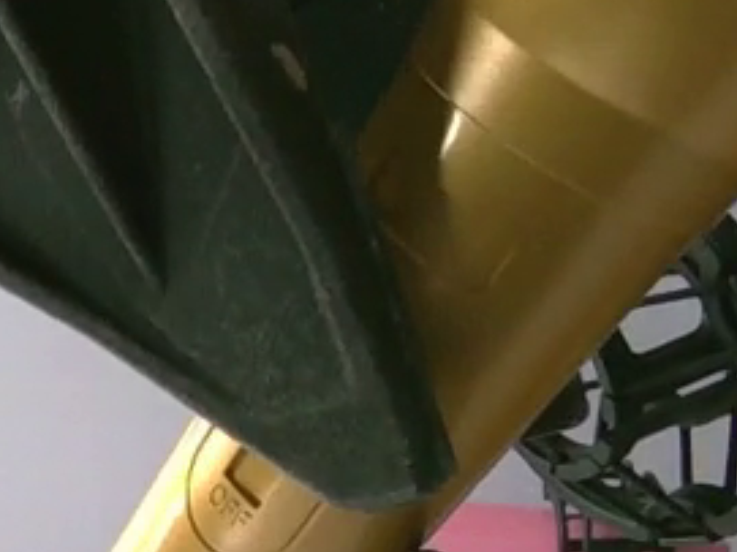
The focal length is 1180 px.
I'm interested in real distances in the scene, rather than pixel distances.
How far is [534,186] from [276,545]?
0.051 meters

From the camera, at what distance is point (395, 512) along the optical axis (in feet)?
0.461

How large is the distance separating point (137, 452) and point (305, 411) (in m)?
0.665

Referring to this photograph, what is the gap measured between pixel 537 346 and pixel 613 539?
1.827 ft

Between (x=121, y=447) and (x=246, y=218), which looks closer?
(x=246, y=218)

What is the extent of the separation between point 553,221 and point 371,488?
0.031 metres

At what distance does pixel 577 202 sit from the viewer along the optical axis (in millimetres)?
120

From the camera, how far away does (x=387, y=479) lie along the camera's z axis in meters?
0.122

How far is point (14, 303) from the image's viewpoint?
0.776 m

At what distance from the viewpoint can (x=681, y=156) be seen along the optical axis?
0.119 metres

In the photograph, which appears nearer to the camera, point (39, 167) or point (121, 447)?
point (39, 167)

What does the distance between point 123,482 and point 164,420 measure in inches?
1.97

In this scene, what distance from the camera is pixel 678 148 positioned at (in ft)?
0.390

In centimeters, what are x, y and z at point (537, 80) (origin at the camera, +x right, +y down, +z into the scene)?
(1.4, -1.7, 11.7)

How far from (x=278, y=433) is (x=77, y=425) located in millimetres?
669

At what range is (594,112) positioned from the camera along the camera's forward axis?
0.383 ft

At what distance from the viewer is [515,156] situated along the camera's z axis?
11.9cm

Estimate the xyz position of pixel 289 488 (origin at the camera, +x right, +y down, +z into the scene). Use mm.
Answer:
(-9, 25, 137)

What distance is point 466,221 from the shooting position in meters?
0.123

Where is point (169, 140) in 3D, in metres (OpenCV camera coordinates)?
(-0.021, -0.015, 0.129)
